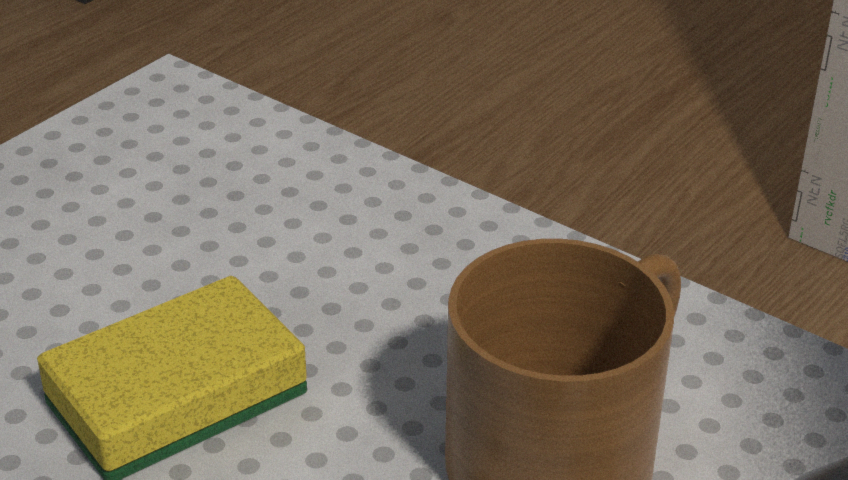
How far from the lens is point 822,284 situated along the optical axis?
2086 millimetres

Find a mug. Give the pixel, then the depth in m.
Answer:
(562, 334), 0.612 m

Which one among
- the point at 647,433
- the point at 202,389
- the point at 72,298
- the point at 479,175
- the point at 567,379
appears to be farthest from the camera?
the point at 479,175

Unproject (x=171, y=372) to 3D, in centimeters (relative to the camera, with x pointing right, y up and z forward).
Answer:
(-10.3, -5.4, 60.3)

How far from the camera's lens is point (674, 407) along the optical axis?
2.060ft

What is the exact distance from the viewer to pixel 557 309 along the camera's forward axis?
1.985 ft

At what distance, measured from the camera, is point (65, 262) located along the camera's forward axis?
2.316ft

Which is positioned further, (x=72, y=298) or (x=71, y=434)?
(x=72, y=298)

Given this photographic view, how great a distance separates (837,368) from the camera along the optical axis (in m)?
0.649

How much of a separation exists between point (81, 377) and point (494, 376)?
0.179 m

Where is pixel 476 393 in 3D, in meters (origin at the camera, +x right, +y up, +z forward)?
(0.019, -0.056, 0.543)

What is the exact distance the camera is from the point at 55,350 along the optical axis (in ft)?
2.014

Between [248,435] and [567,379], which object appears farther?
[248,435]

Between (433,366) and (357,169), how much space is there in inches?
6.24

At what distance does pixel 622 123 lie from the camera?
242.3 centimetres

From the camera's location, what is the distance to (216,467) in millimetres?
598

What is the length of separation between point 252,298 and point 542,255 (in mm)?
134

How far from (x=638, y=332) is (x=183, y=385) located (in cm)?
18.3
